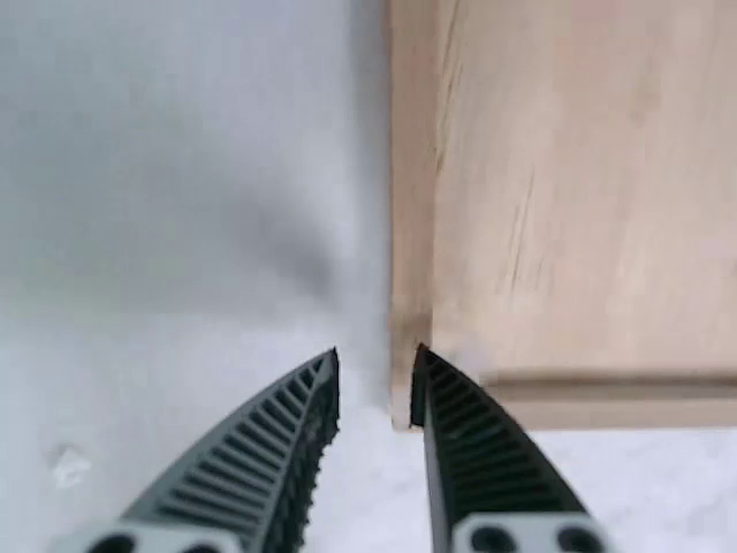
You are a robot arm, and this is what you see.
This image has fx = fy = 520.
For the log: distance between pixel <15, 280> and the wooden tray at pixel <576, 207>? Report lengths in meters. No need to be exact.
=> They're about 0.14 m apart.
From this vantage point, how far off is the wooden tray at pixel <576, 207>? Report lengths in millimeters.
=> Roughly 122 mm.
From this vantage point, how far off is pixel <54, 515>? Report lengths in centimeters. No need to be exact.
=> Its depth is about 15 cm.
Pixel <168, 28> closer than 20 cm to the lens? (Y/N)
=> Y
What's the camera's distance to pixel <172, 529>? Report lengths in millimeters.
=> 73 mm, roughly.
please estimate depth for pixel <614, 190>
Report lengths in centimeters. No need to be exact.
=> The camera is 12 cm from pixel <614, 190>.
